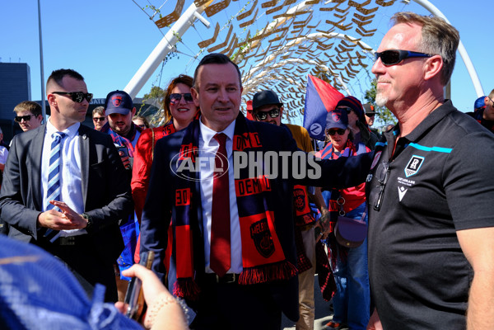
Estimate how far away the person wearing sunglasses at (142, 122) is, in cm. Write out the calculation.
Opposite edges: (133, 116), (149, 127)
True span ~ 36.7 cm
Span in the image = sqrt((149 - 133)**2 + (127 - 116)**2) = 19 px
Focal length ~ 430 px
Distance from the camera = focal length * true span / span in the image = 430 * 36.7 / 19 = 830.6 cm
